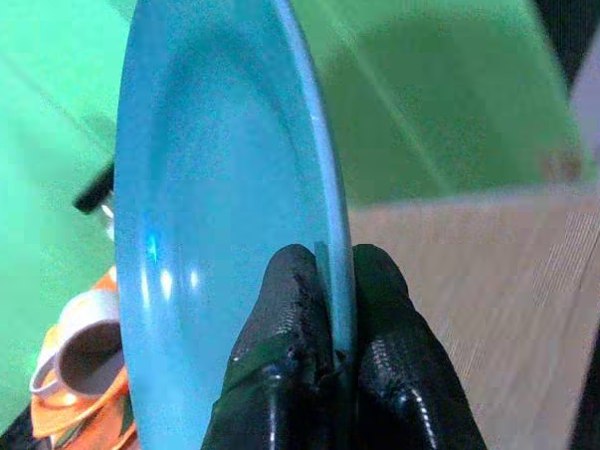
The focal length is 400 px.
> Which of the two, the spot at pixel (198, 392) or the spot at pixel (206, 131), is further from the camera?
spot at pixel (198, 392)
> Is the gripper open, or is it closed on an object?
The gripper is closed on the rim of a blue plate.
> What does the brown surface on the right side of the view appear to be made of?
The brown surface appears to be made of wood or a wood-like material.
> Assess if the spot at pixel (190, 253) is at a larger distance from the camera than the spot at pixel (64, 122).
no
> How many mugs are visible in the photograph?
There is one mug visible.
